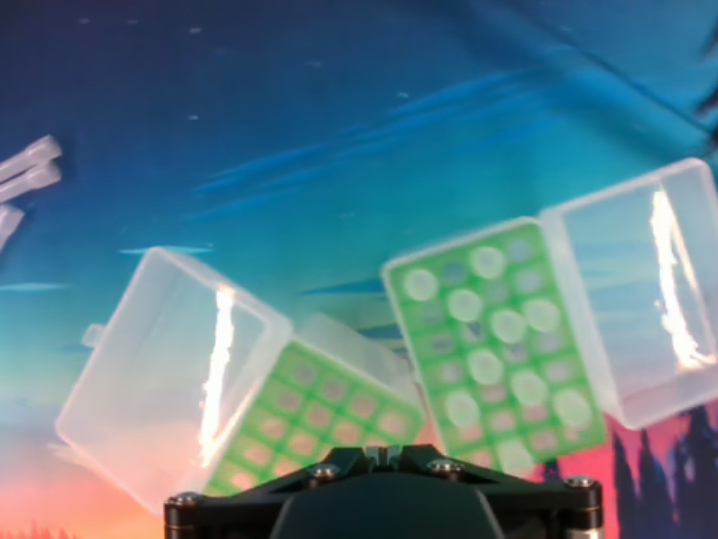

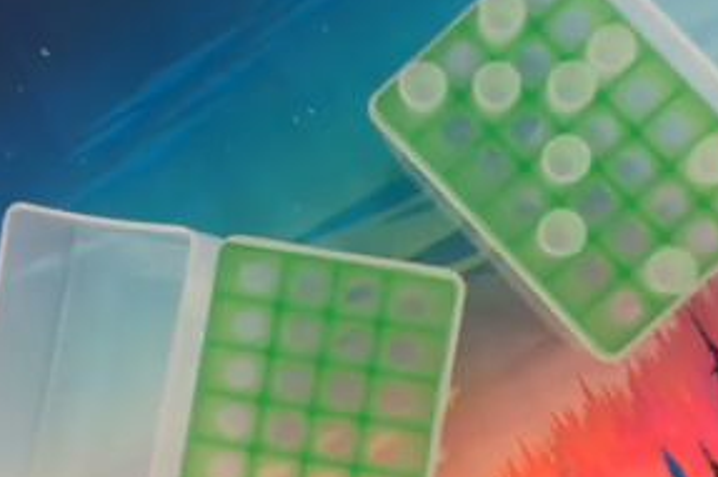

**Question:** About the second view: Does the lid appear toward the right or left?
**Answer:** left

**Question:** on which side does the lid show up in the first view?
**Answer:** left

